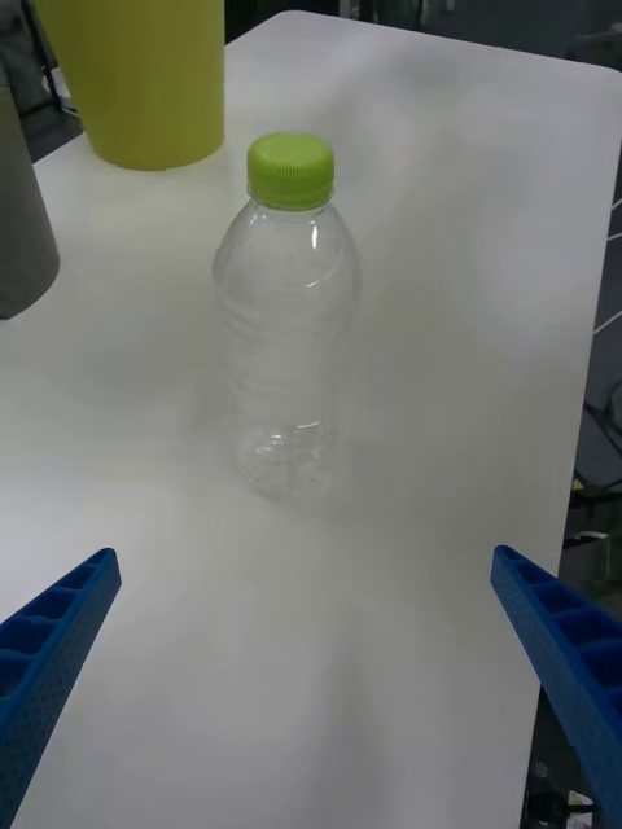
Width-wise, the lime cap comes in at 3.1 cm.
